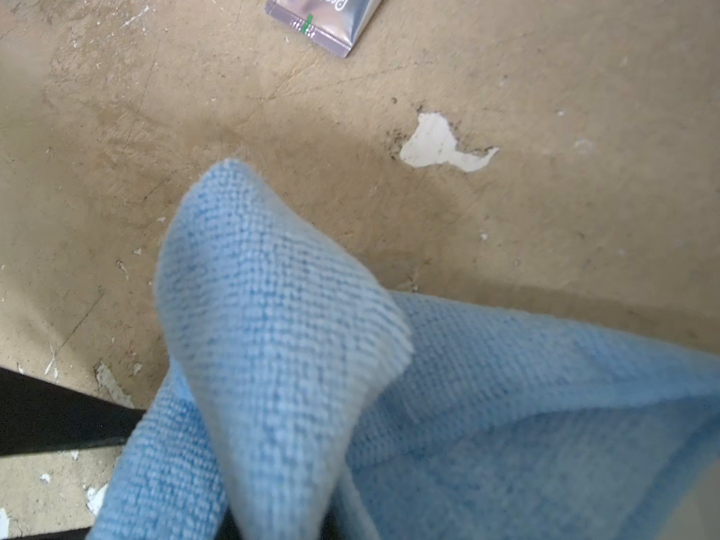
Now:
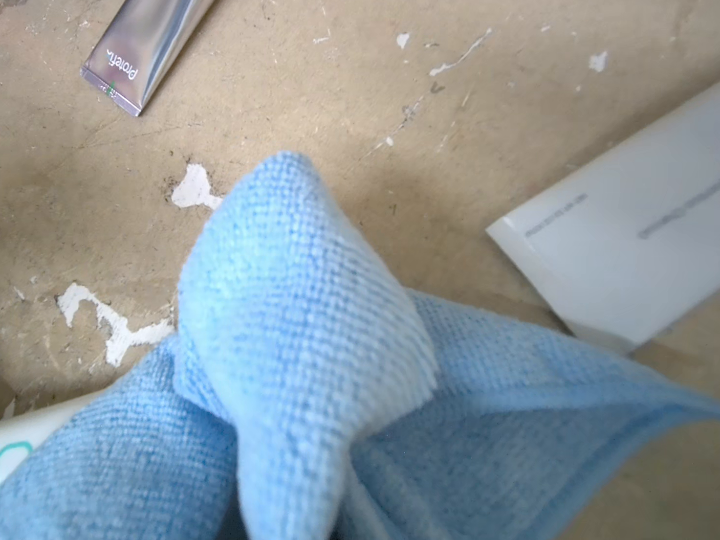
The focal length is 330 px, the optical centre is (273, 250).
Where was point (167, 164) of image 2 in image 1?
[389, 114]
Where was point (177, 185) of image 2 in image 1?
[407, 140]
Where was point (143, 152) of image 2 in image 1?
[355, 101]
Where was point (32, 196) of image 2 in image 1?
[219, 153]
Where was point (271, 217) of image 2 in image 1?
moved
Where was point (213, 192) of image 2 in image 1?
[461, 148]
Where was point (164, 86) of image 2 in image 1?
[375, 17]
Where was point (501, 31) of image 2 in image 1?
out of view
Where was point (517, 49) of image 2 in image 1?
out of view
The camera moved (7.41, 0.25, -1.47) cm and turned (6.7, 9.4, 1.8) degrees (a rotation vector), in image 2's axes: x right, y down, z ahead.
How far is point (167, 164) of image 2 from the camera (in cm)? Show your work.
Match in image 1: (389, 114)
Lens distortion: small, but non-square pixels can throw off triangulation
Depth by eye ~ 15.9 cm
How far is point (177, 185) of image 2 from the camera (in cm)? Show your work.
Match in image 1: (407, 140)
Lens distortion: small
With the camera's turn undone = (407, 140) rotated by (-6.7, -9.4, -1.8) degrees = (342, 183)
Shift in x = 342 - 177 = 165 px
Pixels from centre = 342 - 273 = 69 px
Depth = (focal length * move right - pixels from centre * move ahead) / shift = (330 * 7.41 - 69 * (-1.47)) / 165 = (2445.3 - (-101.43)) / 165 = 2546.73 / 165 = 15.4 cm
